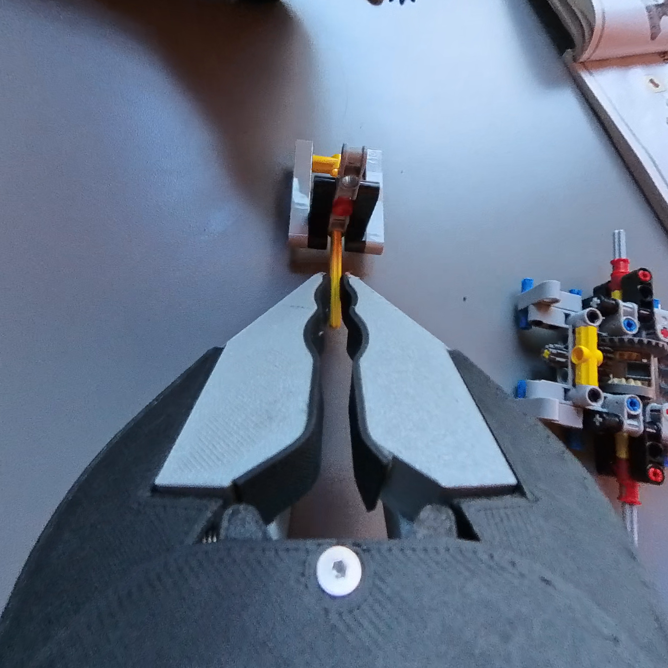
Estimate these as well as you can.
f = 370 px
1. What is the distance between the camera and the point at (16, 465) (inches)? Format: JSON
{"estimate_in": 5.1}
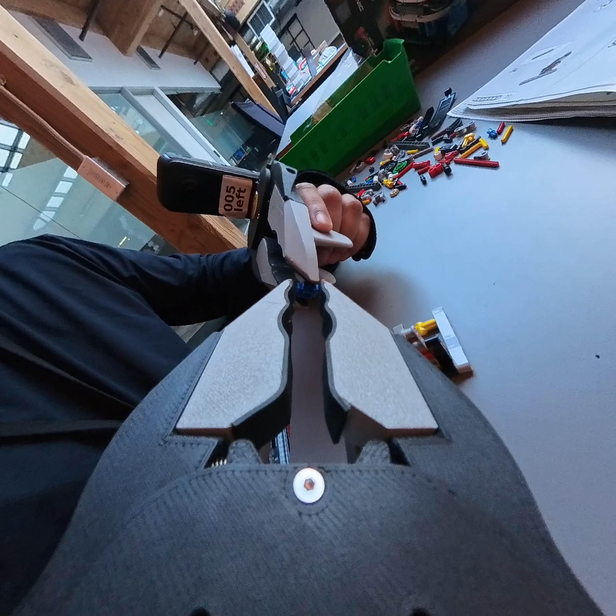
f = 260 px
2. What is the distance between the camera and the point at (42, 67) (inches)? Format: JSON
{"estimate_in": 28.3}
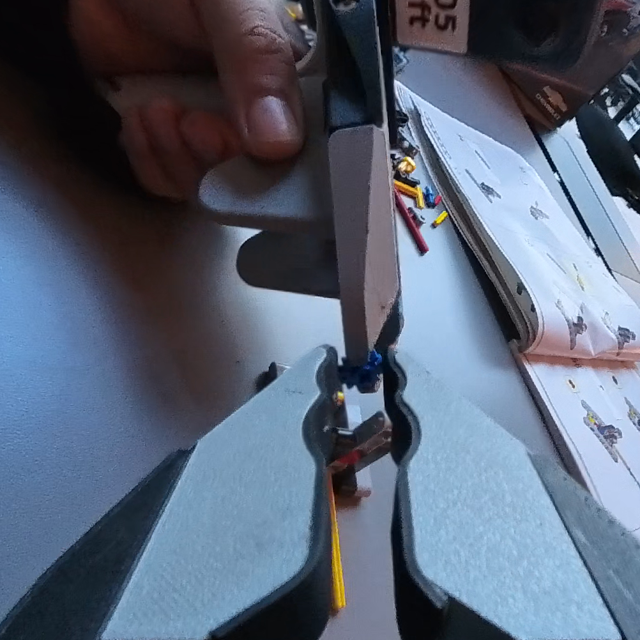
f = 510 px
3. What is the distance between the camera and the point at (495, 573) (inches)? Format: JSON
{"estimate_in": 2.6}
